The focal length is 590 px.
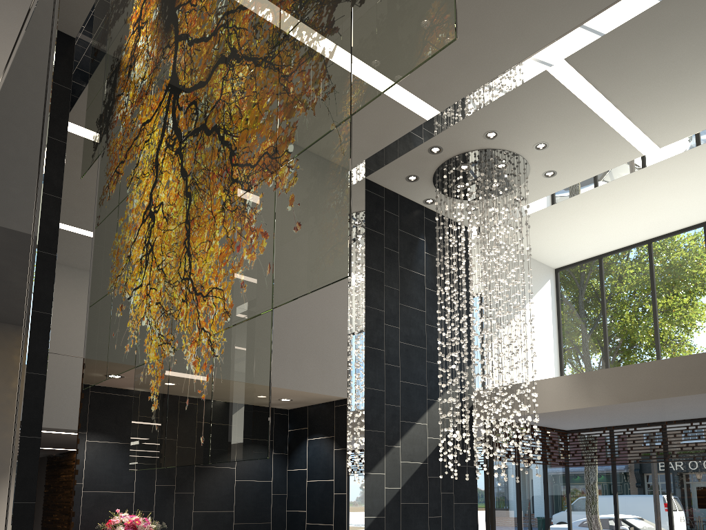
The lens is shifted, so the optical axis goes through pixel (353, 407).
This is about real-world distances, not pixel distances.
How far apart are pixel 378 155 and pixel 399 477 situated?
13.9 ft

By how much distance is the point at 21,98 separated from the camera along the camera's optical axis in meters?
1.27

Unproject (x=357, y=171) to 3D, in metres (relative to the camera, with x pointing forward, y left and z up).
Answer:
(8.10, -0.06, 3.22)

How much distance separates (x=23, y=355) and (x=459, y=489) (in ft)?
26.4

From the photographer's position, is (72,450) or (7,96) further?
(72,450)

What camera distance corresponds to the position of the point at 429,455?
8.48 metres

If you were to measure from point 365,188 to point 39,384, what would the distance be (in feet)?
16.6

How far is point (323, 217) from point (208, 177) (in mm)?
1036

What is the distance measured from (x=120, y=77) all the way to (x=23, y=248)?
138 inches

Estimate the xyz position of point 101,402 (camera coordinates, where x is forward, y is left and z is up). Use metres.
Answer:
(6.81, 2.89, 0.06)

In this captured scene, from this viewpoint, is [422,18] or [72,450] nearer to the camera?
[422,18]

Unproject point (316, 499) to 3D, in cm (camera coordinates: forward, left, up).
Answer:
(783, 48, -120)

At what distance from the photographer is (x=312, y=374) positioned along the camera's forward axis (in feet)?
23.8

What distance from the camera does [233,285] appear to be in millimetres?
2507

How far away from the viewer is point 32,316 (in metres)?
5.25

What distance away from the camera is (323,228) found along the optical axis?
206 cm

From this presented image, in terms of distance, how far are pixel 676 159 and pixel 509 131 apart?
2396 mm

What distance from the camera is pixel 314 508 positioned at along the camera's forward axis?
785 cm

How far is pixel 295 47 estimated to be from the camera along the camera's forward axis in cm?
233

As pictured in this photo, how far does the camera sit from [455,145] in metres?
7.50

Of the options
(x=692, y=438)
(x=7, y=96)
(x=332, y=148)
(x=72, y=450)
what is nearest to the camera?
(x=7, y=96)

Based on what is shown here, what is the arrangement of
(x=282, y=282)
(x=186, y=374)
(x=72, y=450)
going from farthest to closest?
(x=72, y=450)
(x=186, y=374)
(x=282, y=282)

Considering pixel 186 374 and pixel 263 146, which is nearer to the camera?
pixel 263 146
